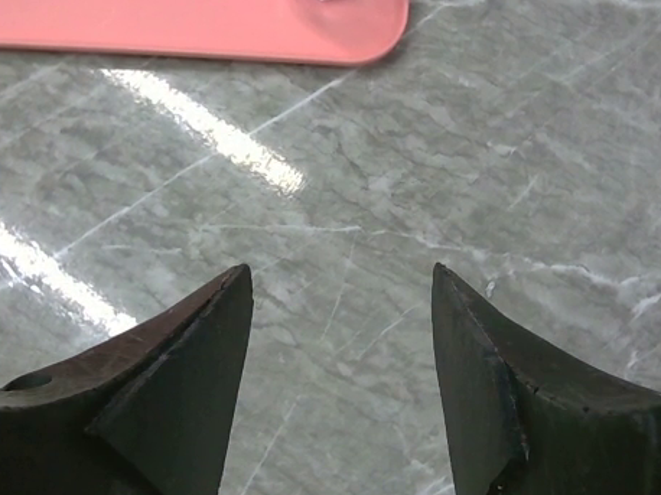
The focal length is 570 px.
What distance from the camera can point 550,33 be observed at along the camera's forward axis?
34.1 cm

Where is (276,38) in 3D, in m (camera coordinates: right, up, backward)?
(-0.033, 0.130, -0.345)

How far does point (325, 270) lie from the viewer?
33.3 cm

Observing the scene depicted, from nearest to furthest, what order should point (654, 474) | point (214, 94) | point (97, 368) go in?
point (654, 474), point (97, 368), point (214, 94)

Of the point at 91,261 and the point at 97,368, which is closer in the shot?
the point at 97,368

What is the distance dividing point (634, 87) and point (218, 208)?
266 mm

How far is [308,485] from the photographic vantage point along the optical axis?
32.2 centimetres

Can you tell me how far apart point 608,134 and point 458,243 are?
0.378 feet

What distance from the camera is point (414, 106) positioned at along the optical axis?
340 millimetres

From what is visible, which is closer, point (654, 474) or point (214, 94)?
point (654, 474)

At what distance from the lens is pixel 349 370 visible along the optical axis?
0.327 meters

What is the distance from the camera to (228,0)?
13.76 inches

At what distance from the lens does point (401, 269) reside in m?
0.331

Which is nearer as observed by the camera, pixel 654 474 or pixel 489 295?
pixel 654 474

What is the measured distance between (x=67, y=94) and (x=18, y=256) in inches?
4.02

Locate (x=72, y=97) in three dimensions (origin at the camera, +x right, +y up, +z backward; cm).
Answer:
(-15.9, 9.3, -35.1)

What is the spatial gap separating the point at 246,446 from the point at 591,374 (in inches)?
10.88

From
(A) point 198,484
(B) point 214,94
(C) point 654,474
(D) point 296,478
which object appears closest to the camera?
(C) point 654,474

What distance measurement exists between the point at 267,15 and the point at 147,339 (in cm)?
29.7

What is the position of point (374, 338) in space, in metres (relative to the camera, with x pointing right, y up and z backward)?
(0.025, -0.052, -0.328)

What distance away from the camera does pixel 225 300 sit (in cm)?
12.3

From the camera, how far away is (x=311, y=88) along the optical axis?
0.345 metres

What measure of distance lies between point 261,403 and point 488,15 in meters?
0.272
